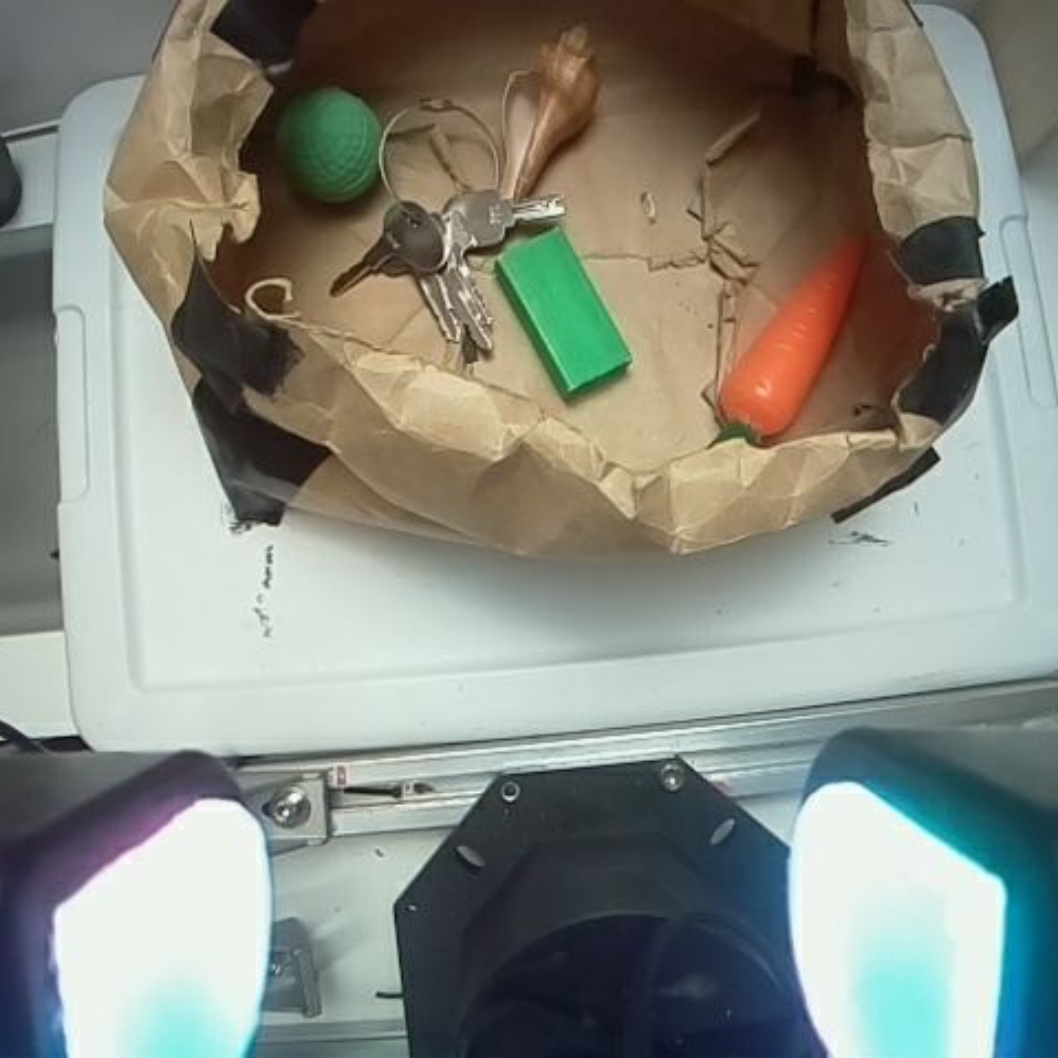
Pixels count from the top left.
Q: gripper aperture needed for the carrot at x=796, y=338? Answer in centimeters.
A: 2.3 centimeters
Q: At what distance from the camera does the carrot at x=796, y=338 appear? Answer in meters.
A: 0.273 meters
